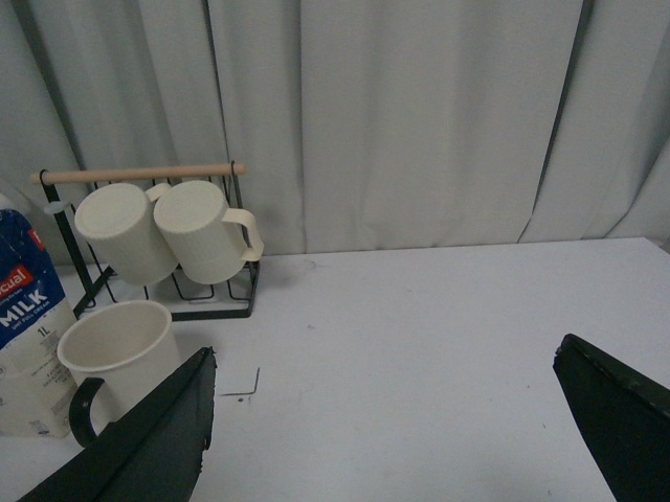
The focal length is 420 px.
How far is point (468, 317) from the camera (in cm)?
52.1
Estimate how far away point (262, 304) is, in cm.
55.0
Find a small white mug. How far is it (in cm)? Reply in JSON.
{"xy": [124, 345], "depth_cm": 41.8}
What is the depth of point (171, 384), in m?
0.083
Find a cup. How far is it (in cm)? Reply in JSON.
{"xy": [112, 219], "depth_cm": 42.3}
